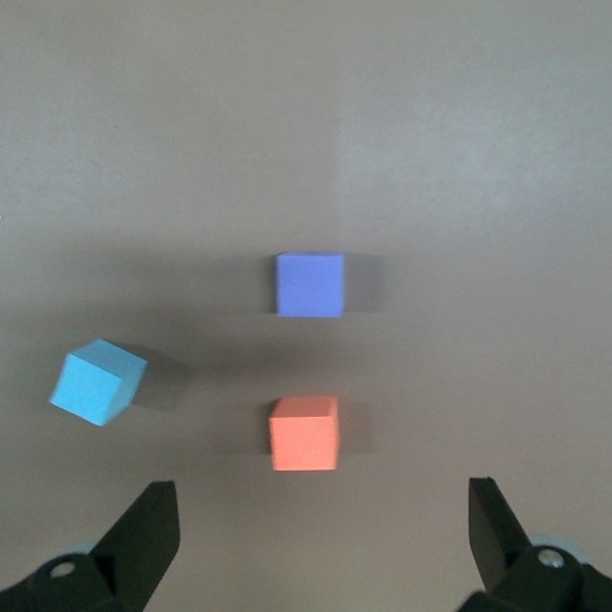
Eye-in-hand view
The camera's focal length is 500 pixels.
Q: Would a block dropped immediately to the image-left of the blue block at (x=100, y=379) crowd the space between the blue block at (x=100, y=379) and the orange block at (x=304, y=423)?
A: no
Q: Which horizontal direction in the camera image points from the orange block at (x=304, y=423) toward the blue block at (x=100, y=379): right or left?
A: left
